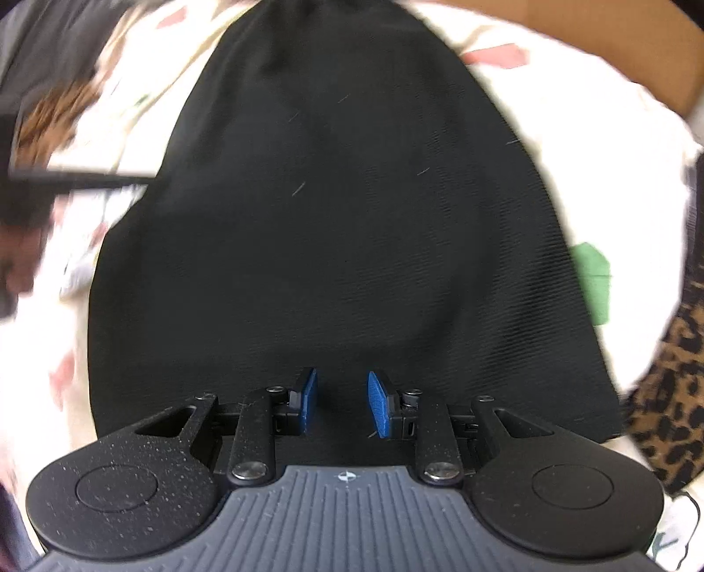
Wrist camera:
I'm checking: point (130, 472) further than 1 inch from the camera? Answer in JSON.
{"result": true}

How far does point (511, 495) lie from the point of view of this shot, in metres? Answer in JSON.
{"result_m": 0.048}

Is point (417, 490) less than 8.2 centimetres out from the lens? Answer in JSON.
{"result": true}

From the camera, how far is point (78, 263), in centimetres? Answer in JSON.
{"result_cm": 33.2}

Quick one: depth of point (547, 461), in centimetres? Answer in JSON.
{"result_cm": 5.5}

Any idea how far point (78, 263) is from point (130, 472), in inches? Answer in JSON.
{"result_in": 17.4}

